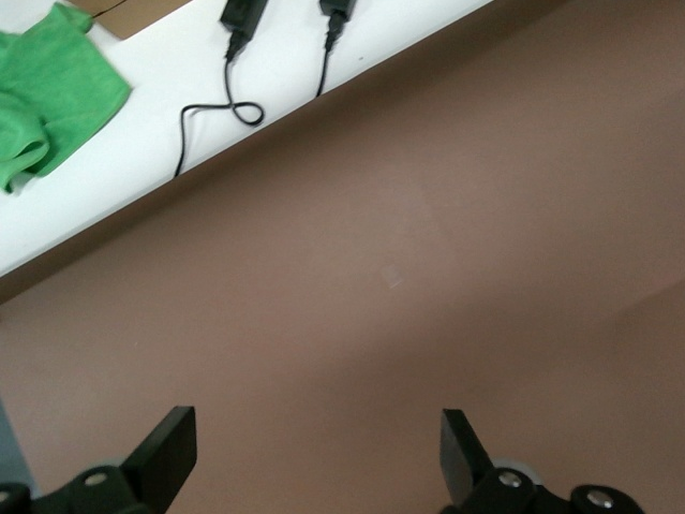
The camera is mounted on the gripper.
Guess how far the surface at (x=641, y=300) is from the lens. (Unit: millimetres) Just the number.
494

What's the range from the camera to the surface at (x=651, y=444) in millimetres? Just the number.
493

Depth reading at the surface at (x=668, y=107) in millimetres? Just the number.
493

i need the depth for the surface at (x=488, y=234)
(Unit: millimetres) Just the number.
519

What's the 3D distance the surface at (x=136, y=19) to the surface at (x=488, y=234) in millimetres? Just the number.
551

What's the 3D distance the surface at (x=651, y=444) to the surface at (x=301, y=122) in millimetres? Just the number.
593

What's the depth to the surface at (x=301, y=122) in millimetres? Just the number.
554

How far away from the viewer does the surface at (x=453, y=121) sit in millimetres? Just the number.
527

